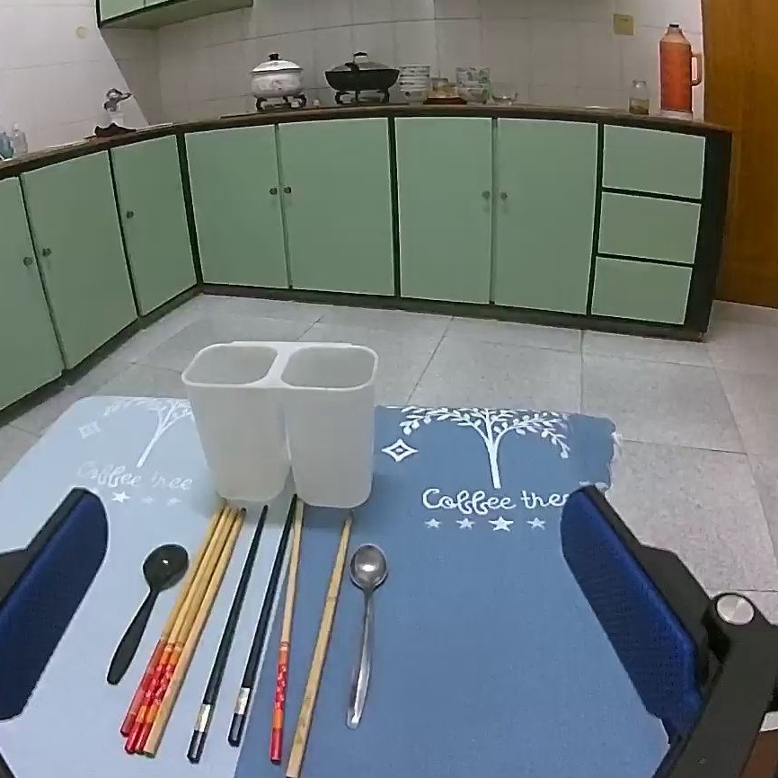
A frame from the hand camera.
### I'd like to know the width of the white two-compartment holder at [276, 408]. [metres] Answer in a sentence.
The real width of the white two-compartment holder at [276, 408] is roughly 0.14 meters.

